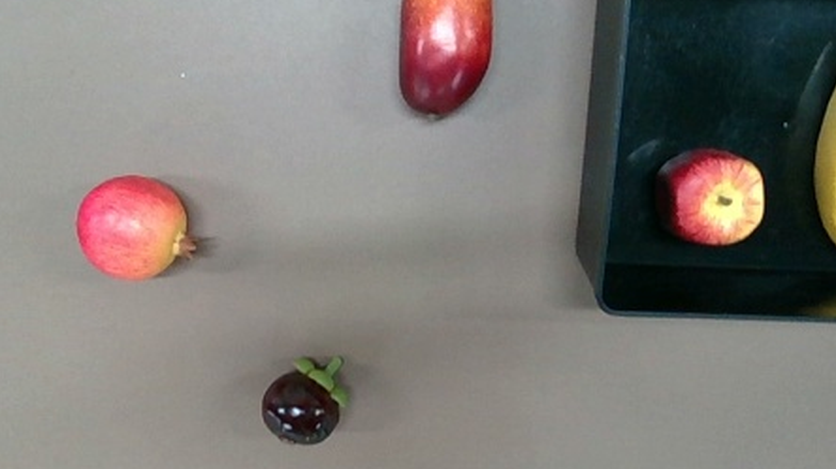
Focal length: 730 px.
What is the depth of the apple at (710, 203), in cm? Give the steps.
True span ≈ 6.6 cm
Opposite edges: (710, 149), (710, 243)
Apparent span = 243 - 149 = 94 px
Depth = focal length * true span / apparent span = 730 * 6.6 / 94 = 51.3 cm
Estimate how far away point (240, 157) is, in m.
0.566
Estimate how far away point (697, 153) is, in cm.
51.9
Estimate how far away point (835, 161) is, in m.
0.523
